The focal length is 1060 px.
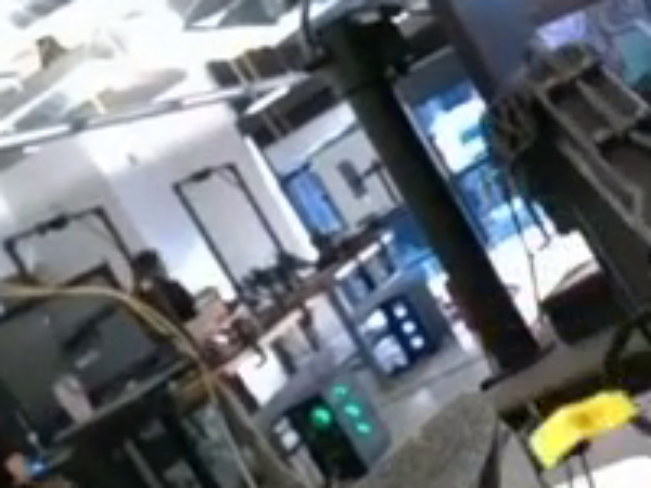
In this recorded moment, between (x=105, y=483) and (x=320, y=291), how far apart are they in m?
1.408

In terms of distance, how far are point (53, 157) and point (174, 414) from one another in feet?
5.701

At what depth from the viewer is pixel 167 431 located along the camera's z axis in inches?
172.79

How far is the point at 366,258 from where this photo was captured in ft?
16.749

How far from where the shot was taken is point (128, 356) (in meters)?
4.450

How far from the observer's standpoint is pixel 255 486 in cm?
443.0

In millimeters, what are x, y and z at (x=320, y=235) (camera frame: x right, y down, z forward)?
(-6, -38, 5118)

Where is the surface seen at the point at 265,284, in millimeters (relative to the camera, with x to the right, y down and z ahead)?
(-264, 193, 5081)

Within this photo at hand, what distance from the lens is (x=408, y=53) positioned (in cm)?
110.0

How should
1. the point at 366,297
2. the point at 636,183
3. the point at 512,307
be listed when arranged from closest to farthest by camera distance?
the point at 636,183 < the point at 512,307 < the point at 366,297

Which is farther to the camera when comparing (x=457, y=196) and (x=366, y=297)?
(x=366, y=297)

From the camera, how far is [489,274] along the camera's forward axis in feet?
3.491

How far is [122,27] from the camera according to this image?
5.325 m

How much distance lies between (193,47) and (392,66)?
14.727 feet

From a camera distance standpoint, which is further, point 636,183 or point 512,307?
point 512,307

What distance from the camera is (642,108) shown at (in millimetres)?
501

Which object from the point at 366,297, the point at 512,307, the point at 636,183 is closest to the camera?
the point at 636,183

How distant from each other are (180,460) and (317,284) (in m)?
1.070

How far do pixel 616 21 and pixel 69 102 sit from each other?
4530 mm

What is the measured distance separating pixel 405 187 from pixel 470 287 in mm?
123

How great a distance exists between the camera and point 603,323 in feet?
3.223

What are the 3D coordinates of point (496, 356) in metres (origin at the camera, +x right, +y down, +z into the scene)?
(0.175, 0.114, 1.057)
